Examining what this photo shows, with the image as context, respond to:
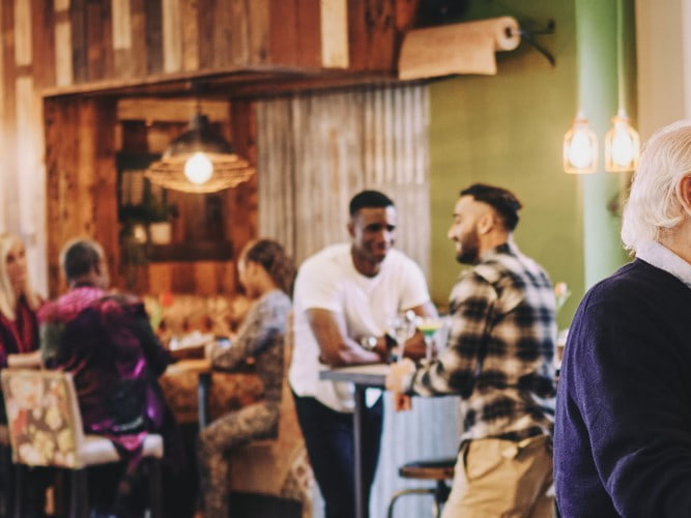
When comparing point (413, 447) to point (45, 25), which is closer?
point (413, 447)

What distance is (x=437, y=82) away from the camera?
7.85 meters

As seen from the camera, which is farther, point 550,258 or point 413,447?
point 550,258

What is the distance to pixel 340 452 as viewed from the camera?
6111 mm

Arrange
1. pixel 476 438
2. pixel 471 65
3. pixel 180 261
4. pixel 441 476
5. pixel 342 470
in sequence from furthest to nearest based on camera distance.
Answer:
pixel 180 261 > pixel 471 65 > pixel 342 470 > pixel 441 476 > pixel 476 438

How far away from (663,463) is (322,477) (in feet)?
14.6

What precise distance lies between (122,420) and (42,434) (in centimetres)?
35

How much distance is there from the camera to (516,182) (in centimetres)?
754

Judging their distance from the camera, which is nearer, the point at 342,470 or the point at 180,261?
the point at 342,470

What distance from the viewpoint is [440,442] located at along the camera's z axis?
5634mm

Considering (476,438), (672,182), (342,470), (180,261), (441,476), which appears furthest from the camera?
(180,261)

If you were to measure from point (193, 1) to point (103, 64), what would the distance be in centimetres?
78

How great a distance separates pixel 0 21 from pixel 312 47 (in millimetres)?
2343

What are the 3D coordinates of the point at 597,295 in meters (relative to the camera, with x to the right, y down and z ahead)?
(0.30, 0.04, 1.86)

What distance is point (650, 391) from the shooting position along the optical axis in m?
1.75

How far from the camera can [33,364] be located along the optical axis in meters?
6.80

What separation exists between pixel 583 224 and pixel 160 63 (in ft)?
7.26

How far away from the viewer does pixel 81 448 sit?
5782 millimetres

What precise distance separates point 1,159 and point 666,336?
754cm

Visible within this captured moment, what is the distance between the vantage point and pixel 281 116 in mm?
8789

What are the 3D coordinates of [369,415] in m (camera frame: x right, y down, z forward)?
(0.09, 0.60, 5.95)

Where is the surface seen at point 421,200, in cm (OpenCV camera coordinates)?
(39, -30, 797)

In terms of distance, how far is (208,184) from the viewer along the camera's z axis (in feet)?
27.7
